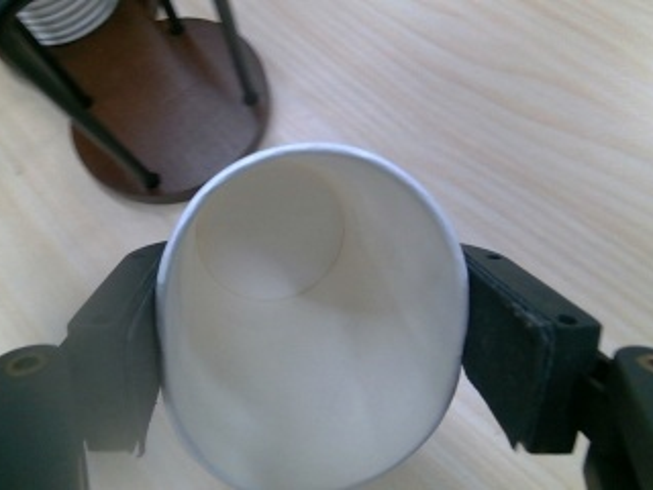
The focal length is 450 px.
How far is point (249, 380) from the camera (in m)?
0.109
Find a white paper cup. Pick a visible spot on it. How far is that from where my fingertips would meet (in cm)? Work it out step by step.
Where the fingertips would meet: pixel (305, 270), depth ≈ 11.2 cm
White paper cup: pixel (311, 280), depth ≈ 15.9 cm
Ahead = object depth - fingertip depth = 15.9 - 11.2 = 4.7 cm
Right of the fingertips ≈ 0.6 cm
Down from the fingertips ≈ 0.6 cm
Straight-line distance = √(ahead² + right² + down²) = √(4.7² + 0.6² + 0.6²) = 4.8 cm
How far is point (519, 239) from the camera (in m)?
0.195
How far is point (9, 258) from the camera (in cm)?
22.9
